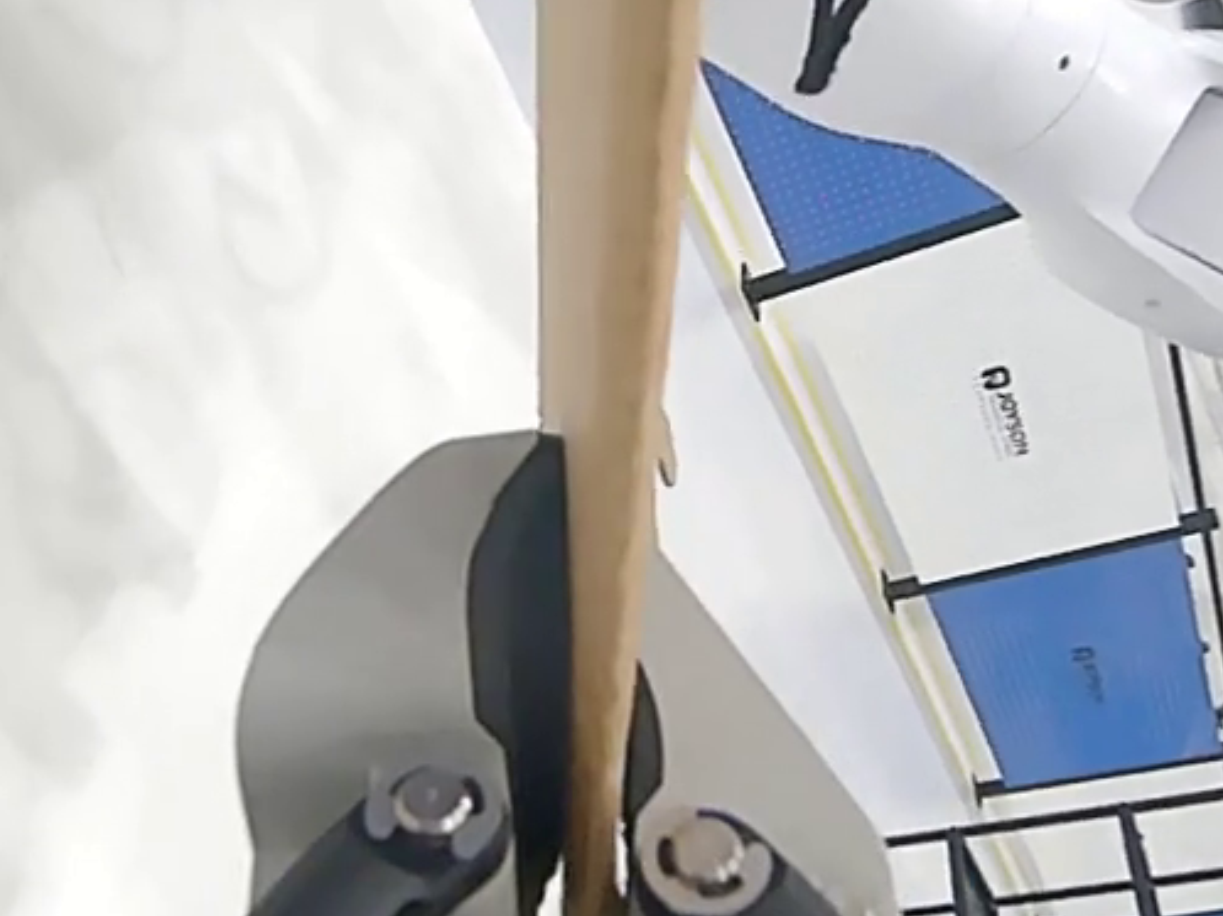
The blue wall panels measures 77 centimetres across.
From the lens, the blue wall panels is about 395 centimetres away.
